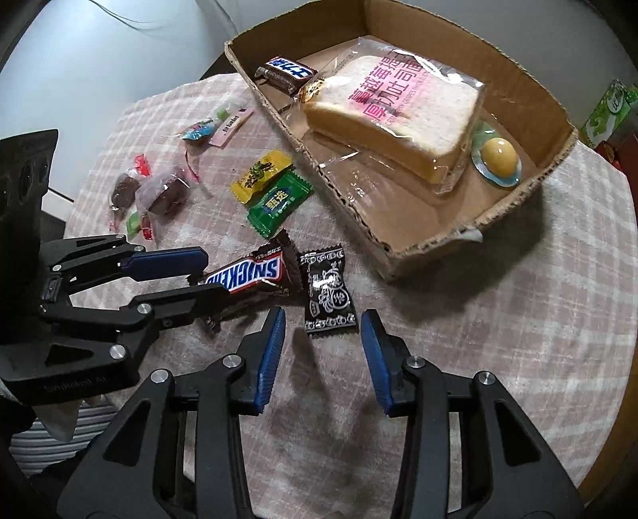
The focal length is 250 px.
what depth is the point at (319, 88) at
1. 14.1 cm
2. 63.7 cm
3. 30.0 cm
1
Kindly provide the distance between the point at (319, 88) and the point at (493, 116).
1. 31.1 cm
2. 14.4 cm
2
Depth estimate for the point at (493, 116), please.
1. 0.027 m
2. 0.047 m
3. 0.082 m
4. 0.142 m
4
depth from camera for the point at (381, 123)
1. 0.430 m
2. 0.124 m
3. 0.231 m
2
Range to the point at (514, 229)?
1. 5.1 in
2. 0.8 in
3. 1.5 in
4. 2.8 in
1
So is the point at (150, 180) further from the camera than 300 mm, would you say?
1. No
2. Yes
1
